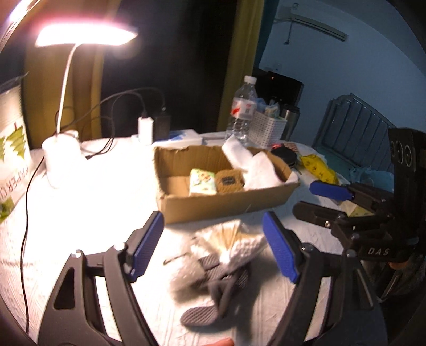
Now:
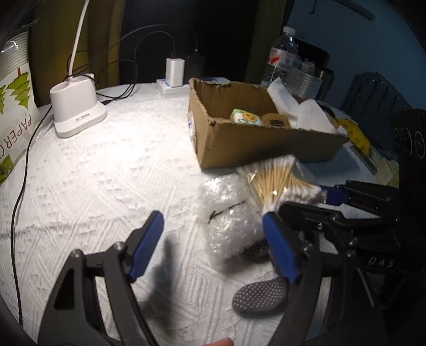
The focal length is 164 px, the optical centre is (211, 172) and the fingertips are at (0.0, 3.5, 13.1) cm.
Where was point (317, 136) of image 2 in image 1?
[262, 191]
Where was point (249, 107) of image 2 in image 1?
[206, 165]
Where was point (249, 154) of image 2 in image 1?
[200, 214]
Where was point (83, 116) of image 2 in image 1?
[70, 170]
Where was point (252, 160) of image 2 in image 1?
[205, 218]
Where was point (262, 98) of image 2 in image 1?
[218, 155]
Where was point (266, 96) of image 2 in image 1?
[221, 153]
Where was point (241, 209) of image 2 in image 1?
[189, 256]
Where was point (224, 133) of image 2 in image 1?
[171, 203]
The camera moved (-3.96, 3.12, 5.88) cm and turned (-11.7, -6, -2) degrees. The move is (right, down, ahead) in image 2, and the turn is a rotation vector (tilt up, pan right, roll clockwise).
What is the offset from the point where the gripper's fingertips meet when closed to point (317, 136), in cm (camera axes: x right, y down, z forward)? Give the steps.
Match in image 1: (262, 191)
Lens distortion: too large to triangulate
Depth by eye: about 17.5 cm
Right of the camera: about 13.7 cm
Down from the camera: about -4.6 cm
Offset = (right, down, depth) - fingertips = (13.7, -4.6, 17.5) - (0.0, 3.5, 13.1) = (13.7, -8.1, 4.4) cm
Between the fingers? no
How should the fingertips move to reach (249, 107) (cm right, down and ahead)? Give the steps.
Match in image 1: (206, 165)
Lens distortion: too large to triangulate
Depth by eye: about 26.7 cm
Right of the camera: about 6.7 cm
Down from the camera: about -11.3 cm
Offset = (right, down, depth) - fingertips = (6.7, -11.3, 26.7) - (0.0, 3.5, 13.1) = (6.7, -14.8, 13.6) cm
Between the fingers? no
